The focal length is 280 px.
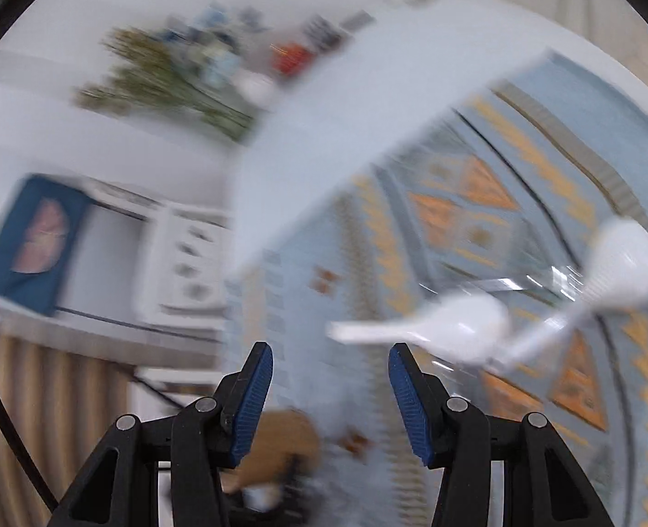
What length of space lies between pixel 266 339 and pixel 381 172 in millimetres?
289

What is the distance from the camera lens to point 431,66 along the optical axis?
0.33 metres

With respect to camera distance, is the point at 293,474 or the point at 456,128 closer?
the point at 293,474

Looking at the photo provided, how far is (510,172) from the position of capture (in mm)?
217

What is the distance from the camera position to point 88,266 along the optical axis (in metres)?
0.80

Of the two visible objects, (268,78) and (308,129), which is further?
(268,78)

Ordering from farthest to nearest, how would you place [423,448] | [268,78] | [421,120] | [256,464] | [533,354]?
[268,78]
[421,120]
[256,464]
[533,354]
[423,448]

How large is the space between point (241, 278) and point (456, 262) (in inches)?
16.00

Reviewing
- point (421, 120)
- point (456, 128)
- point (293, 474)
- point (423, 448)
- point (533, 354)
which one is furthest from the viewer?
point (421, 120)

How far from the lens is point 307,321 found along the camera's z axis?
0.36 m

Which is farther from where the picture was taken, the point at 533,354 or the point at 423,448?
the point at 533,354

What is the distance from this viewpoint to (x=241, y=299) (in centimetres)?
50.3

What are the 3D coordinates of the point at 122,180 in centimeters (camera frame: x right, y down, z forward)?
(-64.2, -27.3, 70.4)

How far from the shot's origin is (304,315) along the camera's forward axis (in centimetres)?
36.7

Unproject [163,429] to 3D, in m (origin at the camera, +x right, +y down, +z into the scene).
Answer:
(-0.049, 0.049, 0.064)

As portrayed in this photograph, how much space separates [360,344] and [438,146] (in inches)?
9.59

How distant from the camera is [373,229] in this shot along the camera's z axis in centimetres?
32.9

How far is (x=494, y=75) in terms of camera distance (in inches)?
9.92

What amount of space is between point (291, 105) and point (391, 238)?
1.700ft

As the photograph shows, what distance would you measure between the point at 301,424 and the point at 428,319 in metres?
0.19

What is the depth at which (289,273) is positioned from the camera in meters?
0.42

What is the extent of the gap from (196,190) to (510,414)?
36.78 inches

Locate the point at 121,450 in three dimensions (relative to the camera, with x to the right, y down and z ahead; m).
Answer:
(-0.054, 0.048, 0.047)
